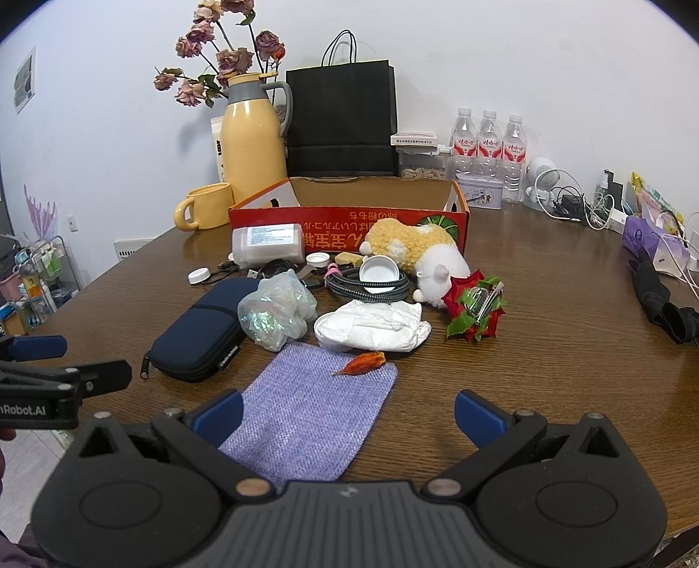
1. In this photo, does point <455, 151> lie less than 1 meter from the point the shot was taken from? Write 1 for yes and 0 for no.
1
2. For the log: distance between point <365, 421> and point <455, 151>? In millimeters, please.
~683 millimeters
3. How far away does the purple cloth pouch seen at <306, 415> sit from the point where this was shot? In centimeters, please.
~21.3 centimeters
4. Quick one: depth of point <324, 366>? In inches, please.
~10.0 inches
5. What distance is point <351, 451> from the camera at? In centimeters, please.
~18.7 centimeters
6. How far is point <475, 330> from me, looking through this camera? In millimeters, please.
~267 millimeters
